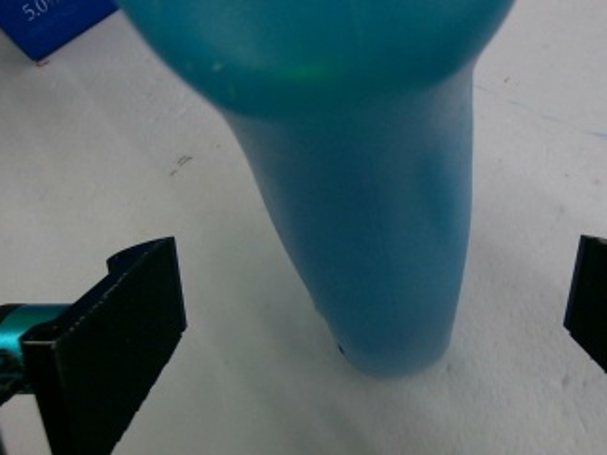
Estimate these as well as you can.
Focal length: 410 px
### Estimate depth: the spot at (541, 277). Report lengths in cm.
That's 16.3 cm.

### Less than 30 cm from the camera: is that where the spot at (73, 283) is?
yes

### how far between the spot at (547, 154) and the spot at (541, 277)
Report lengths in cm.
I'd say 6.5 cm.

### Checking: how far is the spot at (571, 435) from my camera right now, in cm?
Estimated at 13.5 cm.

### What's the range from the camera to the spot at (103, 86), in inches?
Maybe 11.9 in.

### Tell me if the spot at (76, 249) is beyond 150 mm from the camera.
yes

